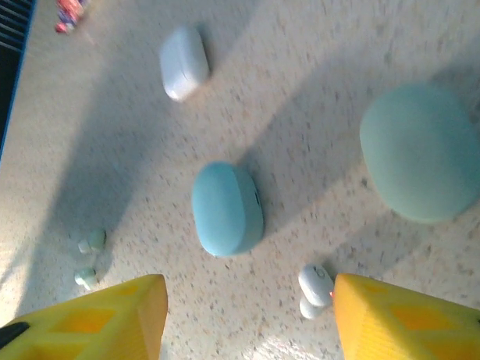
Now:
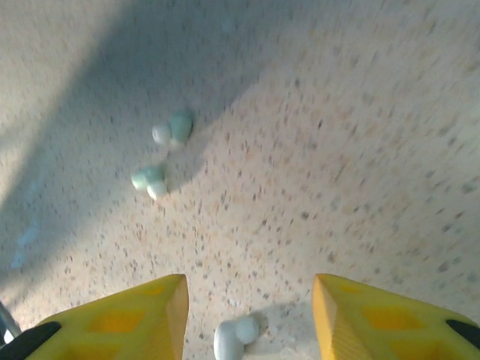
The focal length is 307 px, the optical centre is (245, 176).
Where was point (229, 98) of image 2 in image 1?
[120, 214]
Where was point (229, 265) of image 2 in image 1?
hidden
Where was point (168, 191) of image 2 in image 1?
[98, 281]
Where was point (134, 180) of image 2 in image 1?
[76, 278]
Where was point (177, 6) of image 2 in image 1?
[94, 154]
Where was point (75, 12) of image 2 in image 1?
[47, 161]
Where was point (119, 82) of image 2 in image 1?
[71, 209]
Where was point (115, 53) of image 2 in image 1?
[68, 189]
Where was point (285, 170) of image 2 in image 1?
[146, 258]
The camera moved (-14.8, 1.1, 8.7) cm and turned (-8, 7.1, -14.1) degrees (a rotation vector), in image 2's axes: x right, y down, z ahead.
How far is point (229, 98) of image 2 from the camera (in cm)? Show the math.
Same point in image 1: (120, 214)
Lens distortion: small
With the camera's turn undone = (120, 214) rotated by (8, -7.1, 14.1) degrees = (73, 134)
Disparity in x = 73 − 229 = -156 px
Pixels from centre = 73 − 245 = -172 px
Depth = (focal length × move right − pixels from centre × move ahead) / disparity = (307 × (-14.8) − (-172) × 8.7) / (-156) = (-4543.6 − (-1496.4)) / (-156) = -3047.2 / (-156) = 19.5 cm
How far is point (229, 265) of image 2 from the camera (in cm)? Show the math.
Same point in image 1: hidden, so can't triangulate
Estimated depth ≈ 17.2 cm
